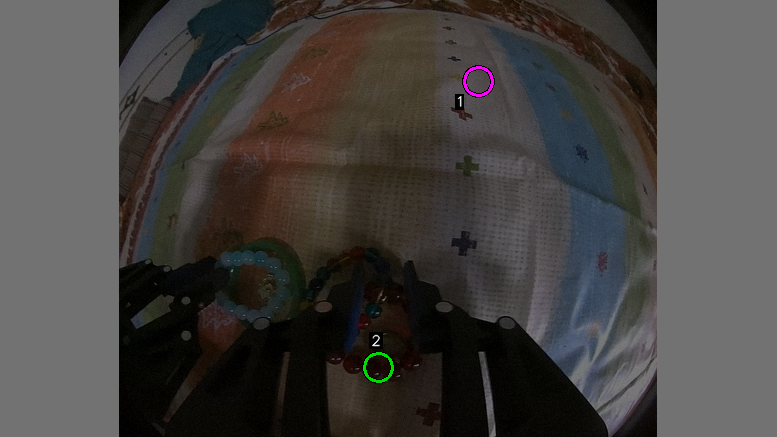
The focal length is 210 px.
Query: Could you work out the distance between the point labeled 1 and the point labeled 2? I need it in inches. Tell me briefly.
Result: That's roughly 10.4 inches.
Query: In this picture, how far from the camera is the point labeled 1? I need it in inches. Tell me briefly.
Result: Estimated at 6.6 inches.
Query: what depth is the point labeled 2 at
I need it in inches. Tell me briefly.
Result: About 4.1 inches.
